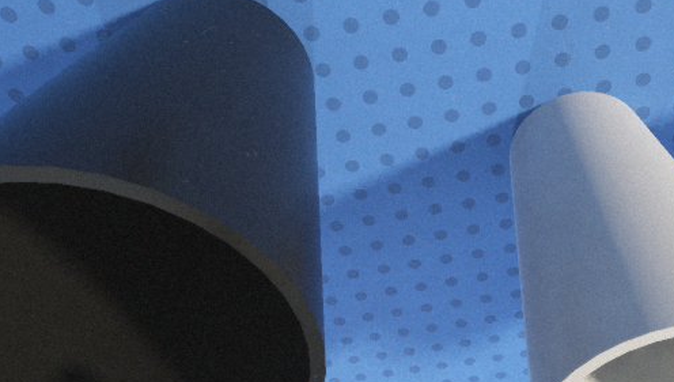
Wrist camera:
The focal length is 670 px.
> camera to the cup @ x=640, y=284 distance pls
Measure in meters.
I'd say 0.133 m.
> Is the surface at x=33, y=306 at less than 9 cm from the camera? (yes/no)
no
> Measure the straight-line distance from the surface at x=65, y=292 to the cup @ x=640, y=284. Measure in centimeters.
Just about 14.0 cm.
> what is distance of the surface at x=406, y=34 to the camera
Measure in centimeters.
Estimated at 20.9 cm.
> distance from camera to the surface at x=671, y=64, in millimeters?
207 mm or so.
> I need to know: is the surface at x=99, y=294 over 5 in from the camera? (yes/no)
yes
